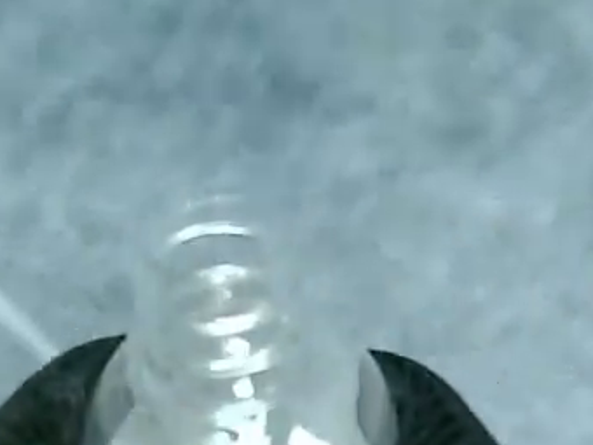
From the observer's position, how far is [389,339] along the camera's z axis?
0.533 ft

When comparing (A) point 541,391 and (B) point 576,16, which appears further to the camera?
(A) point 541,391

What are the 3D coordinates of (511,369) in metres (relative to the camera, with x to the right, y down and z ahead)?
(0.045, 0.031, 0.167)

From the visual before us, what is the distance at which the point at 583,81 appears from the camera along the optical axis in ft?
0.477

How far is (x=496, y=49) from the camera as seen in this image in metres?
0.142

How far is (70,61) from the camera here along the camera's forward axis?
13.9cm

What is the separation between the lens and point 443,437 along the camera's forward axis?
0.103 m

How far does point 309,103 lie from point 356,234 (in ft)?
0.091

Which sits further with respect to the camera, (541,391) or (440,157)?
(541,391)

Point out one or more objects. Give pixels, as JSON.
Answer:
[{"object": "uncapped bottle", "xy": [220, 304]}]

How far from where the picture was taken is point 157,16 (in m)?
0.137

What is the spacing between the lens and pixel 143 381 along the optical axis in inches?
4.68

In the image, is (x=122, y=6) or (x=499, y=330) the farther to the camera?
(x=499, y=330)

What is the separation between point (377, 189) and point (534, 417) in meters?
0.063

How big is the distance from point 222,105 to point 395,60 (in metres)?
0.032

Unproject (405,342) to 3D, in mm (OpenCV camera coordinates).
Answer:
(22, 25, 163)

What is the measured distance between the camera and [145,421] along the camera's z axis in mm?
115
